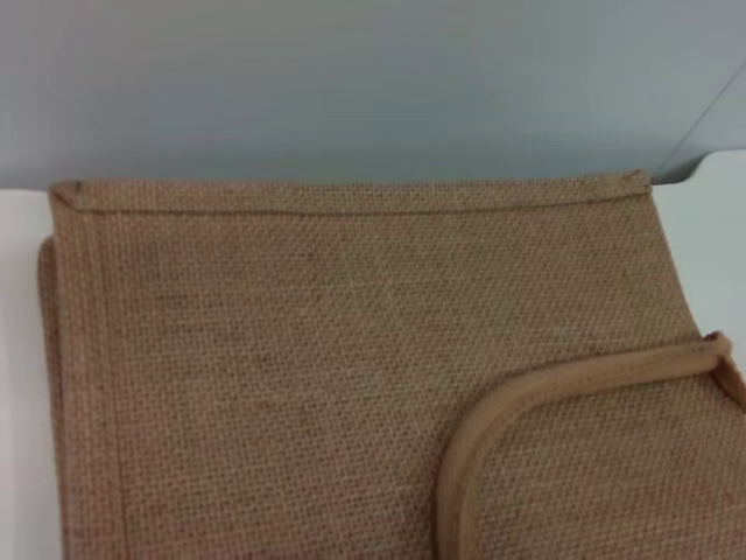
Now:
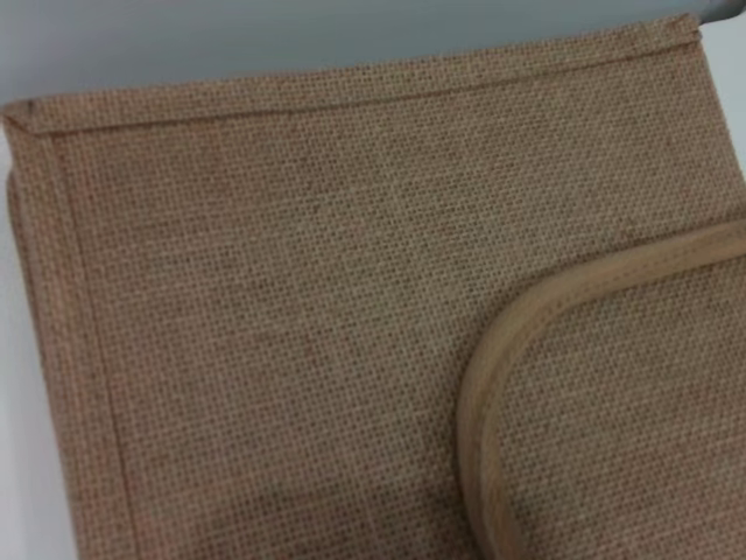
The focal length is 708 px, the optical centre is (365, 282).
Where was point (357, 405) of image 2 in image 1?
[345, 475]
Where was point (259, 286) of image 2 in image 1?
[263, 359]
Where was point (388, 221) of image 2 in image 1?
[381, 314]
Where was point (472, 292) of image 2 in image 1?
[453, 383]
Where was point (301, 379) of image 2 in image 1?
[295, 446]
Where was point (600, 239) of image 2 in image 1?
[566, 349]
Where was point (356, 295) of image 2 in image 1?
[349, 376]
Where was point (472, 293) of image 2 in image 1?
[453, 384]
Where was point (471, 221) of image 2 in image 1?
[454, 321]
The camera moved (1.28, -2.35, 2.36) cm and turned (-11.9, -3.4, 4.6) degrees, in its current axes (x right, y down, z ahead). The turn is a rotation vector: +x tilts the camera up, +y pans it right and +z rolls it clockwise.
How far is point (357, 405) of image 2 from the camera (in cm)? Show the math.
In image 1: (345, 475)
Lens distortion: small
Without the rotation = (345, 475) rotated by (11.9, 3.4, -4.6) degrees = (396, 323)
Parallax in y = 323 − 405 = -82 px
Pixels from centre = 323 − 282 = 41 px
Depth = (focal length × move down − pixels from centre × move ahead) ÷ parallax = (708 × (-2.35) − 41 × 2.36) ÷ (-82) = (-1663.8 − 96.76) ÷ (-82) = -1760.56 ÷ (-82) = 21.5 cm
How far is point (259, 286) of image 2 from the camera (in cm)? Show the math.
In image 1: (263, 359)
Lens distortion: small
Without the rotation = (263, 359) rotated by (11.9, 3.4, -4.6) degrees = (306, 218)
Parallax in y = 218 − 286 = -68 px
Pixels from centre = 218 − 282 = -64 px
Depth = (focal length × move down − pixels from centre × move ahead) ÷ parallax = (708 × (-2.35) − (-64) × 2.36) ÷ (-68) = (-1663.8 − (-151.04)) ÷ (-68) = -1512.76 ÷ (-68) = 22.2 cm
